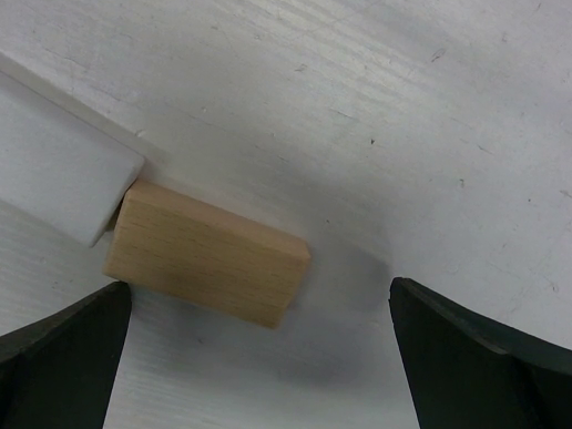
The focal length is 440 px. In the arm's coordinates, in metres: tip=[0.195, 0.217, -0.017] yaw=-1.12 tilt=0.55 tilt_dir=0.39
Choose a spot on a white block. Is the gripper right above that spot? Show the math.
White block: pixel (19, 154)
Going straight down, the gripper lands at: (262, 279)
Gap right in the image ≈ -0.067 m
Gap up in the image ≈ 0.046 m
Image right, in the arm's axes = (cos(yaw), sin(yaw)) = (cos(-1.12), sin(-1.12)) = (0.436, -0.900)
Image up, in the arm's axes = (-sin(yaw), cos(yaw)) = (0.900, 0.436)
Move = gap right × image right + gap up × image up = -0.067 × (0.436, -0.900) + 0.046 × (0.900, 0.436) = (0.012, 0.080) m
Target = tip + move = (0.195, 0.217) + (0.012, 0.080) = (0.207, 0.297) m
Distance to move = √(0.012² + 0.080²) = 0.081 m
Lined up (within 0.02 m)? 0.081 ≥ 0.02, so no
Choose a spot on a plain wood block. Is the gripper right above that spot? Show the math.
Plain wood block: pixel (207, 254)
Going straight down, the gripper lands at: (262, 279)
Gap right in the image ≈ -0.016 m
Gap up in the image ≈ 0.015 m
Image right, in the arm's axes = (cos(yaw), sin(yaw)) = (cos(-1.12), sin(-1.12)) = (0.436, -0.900)
Image up, in the arm's axes = (-sin(yaw), cos(yaw)) = (0.900, 0.436)
Move = gap right × image right + gap up × image up = -0.016 × (0.436, -0.900) + 0.015 × (0.900, 0.436) = (0.007, 0.021) m
Target = tip + move = (0.195, 0.217) + (0.007, 0.021) = (0.202, 0.238) m
Distance to move = √(0.007² + 0.021²) = 0.022 m
Lined up (within 0.02 m)? 0.022 ≥ 0.02, so no
